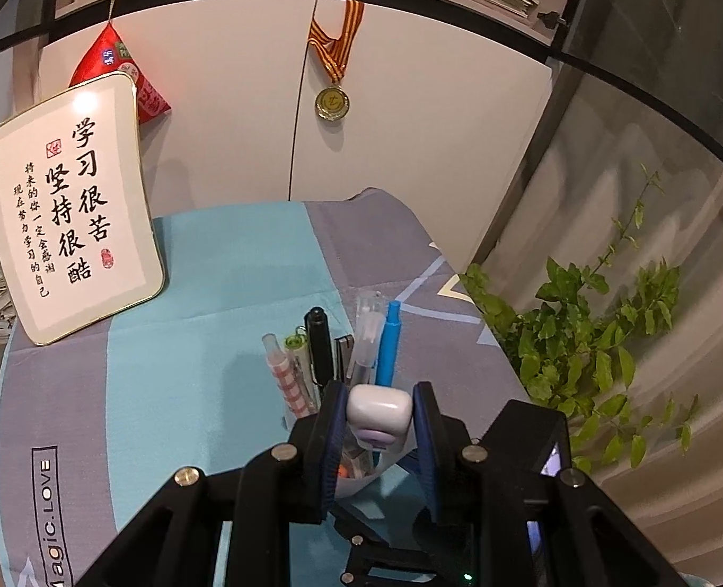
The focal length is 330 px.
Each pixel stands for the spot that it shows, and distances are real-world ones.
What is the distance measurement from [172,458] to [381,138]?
602 mm

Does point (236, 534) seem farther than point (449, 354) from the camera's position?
No

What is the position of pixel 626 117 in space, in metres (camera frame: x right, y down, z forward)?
(0.553, -0.390, 0.441)

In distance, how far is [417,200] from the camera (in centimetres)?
71.9

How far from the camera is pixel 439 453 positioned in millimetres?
77

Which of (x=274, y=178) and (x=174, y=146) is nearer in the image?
(x=174, y=146)

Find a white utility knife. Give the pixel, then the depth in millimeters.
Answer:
[378,410], 112 millimeters

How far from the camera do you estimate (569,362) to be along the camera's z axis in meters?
0.515

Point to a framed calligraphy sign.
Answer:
(75, 202)

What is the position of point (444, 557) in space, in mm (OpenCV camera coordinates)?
(24, 82, 74)

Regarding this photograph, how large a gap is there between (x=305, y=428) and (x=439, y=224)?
30.01 inches

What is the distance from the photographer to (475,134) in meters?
0.613

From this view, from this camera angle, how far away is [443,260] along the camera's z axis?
16.23 inches

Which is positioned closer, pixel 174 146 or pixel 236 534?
pixel 236 534

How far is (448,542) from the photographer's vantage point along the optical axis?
0.256 feet

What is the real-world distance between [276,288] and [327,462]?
27.0 cm

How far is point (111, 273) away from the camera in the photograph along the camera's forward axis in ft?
0.834

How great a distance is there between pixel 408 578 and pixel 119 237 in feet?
1.253

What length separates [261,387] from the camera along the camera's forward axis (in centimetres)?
25.6

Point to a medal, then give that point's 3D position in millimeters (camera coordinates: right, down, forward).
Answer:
(332, 103), at (-54, -327, 489)
